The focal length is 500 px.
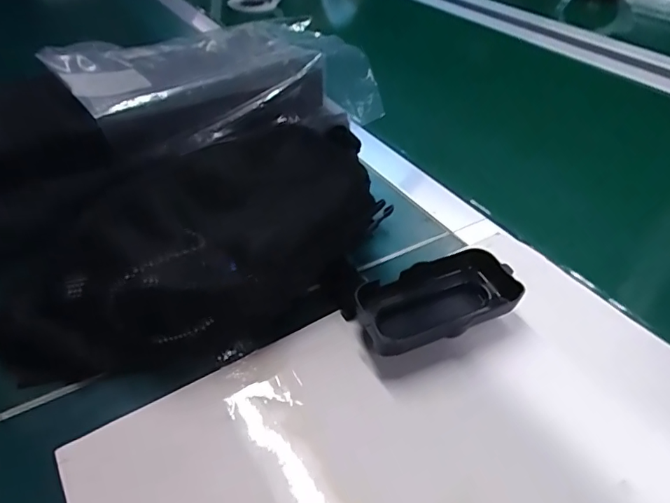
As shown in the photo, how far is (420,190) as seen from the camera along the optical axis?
466 mm

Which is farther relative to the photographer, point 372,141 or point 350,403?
point 372,141

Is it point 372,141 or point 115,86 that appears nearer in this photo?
point 115,86

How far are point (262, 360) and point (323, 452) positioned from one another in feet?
0.236

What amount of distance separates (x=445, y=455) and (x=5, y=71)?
464 millimetres

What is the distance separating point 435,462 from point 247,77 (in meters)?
0.316

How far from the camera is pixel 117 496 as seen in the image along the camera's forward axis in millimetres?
251

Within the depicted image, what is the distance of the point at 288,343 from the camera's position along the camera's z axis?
0.327 meters

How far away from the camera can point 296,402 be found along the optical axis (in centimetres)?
28.7

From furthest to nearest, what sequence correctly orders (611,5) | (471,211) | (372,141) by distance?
(611,5), (372,141), (471,211)

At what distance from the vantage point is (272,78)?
0.418 m

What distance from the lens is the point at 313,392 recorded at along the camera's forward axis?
297 mm

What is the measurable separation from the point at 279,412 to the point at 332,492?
53 mm

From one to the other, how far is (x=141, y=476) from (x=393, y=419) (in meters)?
0.140

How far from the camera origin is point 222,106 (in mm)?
399

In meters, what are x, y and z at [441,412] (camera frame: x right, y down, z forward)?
(0.063, 0.094, 0.291)

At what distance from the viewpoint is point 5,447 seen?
27.4 cm

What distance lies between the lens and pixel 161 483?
0.257 meters

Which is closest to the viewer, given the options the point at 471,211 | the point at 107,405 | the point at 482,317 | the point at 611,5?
the point at 107,405

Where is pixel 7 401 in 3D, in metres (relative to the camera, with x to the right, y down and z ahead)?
(-0.192, 0.088, 0.290)

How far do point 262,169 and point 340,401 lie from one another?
0.181 m

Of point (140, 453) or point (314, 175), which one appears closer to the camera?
point (140, 453)

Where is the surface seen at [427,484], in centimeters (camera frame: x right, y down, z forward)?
(4.9, 12.2, 26.0)
